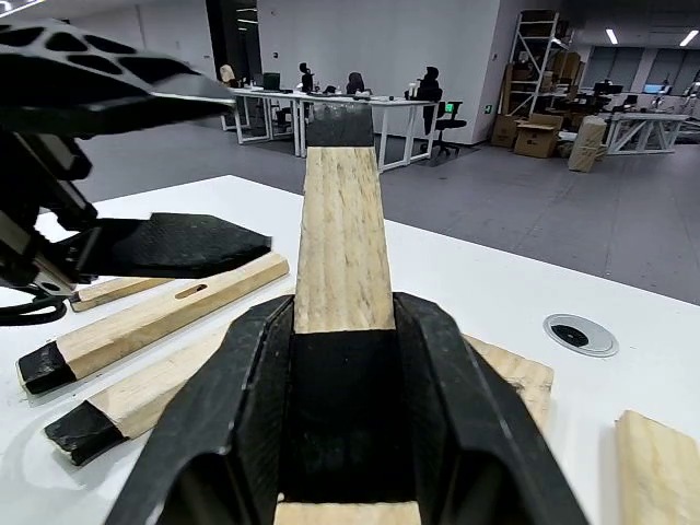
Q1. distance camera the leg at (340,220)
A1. 117 mm

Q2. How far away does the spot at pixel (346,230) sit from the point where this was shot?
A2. 114 mm

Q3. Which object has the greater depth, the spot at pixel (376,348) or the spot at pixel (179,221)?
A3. the spot at pixel (179,221)

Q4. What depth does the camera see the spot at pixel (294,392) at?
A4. 83 mm

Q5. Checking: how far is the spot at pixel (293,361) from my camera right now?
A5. 87 mm

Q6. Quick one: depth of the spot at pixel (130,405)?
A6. 204 mm

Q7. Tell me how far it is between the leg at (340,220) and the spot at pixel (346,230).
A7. 5 mm

